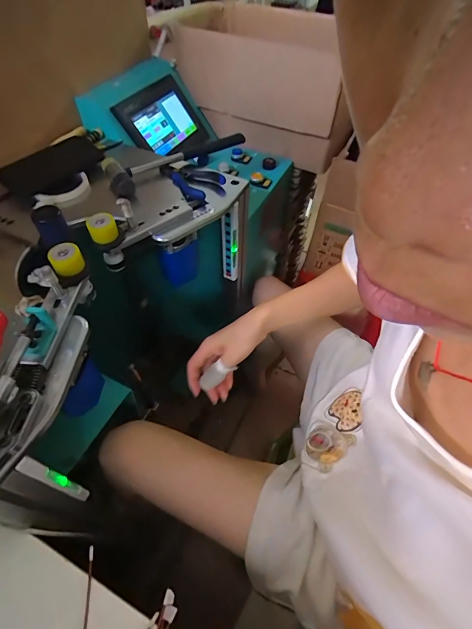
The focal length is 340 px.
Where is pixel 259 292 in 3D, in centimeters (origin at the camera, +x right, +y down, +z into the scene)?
(5.7, -5.3, 83.1)

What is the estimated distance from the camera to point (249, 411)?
116.3cm

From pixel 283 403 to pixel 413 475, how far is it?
988 millimetres

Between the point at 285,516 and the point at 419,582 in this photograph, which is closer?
the point at 419,582

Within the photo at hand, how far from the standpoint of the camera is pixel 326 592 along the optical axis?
0.421 meters

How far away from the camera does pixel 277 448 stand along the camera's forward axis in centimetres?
93.0

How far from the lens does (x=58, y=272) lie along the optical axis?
401mm

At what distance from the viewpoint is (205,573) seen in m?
0.885

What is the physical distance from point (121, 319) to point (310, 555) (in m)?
0.803

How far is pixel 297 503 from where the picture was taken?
460 millimetres

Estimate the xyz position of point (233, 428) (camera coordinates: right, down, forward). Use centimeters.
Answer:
(-0.7, 38.3, 113.4)

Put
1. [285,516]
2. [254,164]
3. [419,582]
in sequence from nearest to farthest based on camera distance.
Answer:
1. [419,582]
2. [285,516]
3. [254,164]

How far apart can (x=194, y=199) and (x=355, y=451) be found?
1.417ft

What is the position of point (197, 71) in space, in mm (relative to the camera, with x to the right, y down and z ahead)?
(-83, -520, 722)

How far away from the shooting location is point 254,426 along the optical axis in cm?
114.2

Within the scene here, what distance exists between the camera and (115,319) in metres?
1.017

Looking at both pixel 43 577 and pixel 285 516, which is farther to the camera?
pixel 285 516

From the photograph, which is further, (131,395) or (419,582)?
(131,395)

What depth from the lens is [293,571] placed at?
1.396 ft

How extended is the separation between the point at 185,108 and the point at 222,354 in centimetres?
60.8

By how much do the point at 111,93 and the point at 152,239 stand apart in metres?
0.396

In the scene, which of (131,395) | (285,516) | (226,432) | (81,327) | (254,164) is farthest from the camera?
(226,432)

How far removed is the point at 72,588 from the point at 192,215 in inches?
18.46
